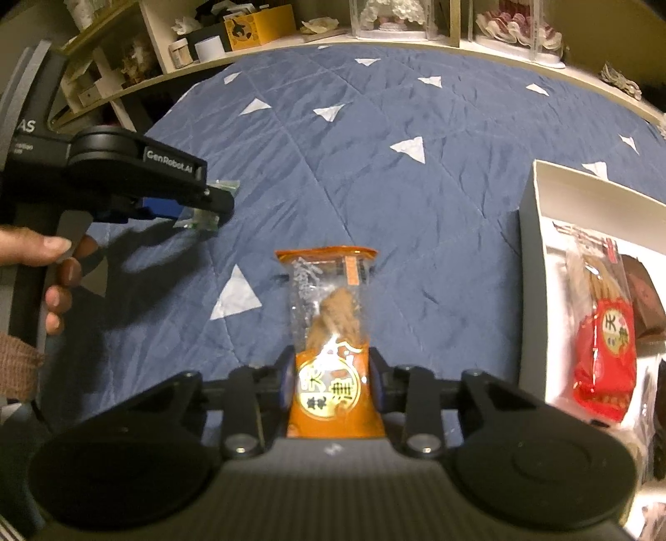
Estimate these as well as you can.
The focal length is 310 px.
1. Looking at this photo, what's the depth of the orange snack bag at [333, 354]? Report lengths in cm.
The photo places the orange snack bag at [333, 354] at a depth of 12.8 cm.
2. i need the depth for point [343, 52]
Report lengths in cm.
Measured from the camera, point [343, 52] is 40.8 cm away.
3. Estimate depth: the white box at [531, 233]. Report lengths in cm.
Relative to the camera, the white box at [531, 233] sits at a depth of 17.4 cm.
4. From the orange snack bag at [333, 354], how far is the white box at [531, 233]? Report lengths in cm.
As the crow flies, the orange snack bag at [333, 354] to the white box at [531, 233] is 15.3 cm.
5. what is distance between point [343, 52] and point [269, 167]
Report lengths in cm.
The segment joining point [343, 52] and point [269, 167] has a length of 31.5 cm.
6. How far does point [287, 376] lie from the point of view of this shot? Report lengths in cm.
From the viewpoint of this photo, point [287, 376] is 10.7 cm away.
7. Please tell me the depth of point [269, 167] as seen from the camera. Report lengths in cm.
The depth at point [269, 167] is 27.2 cm.
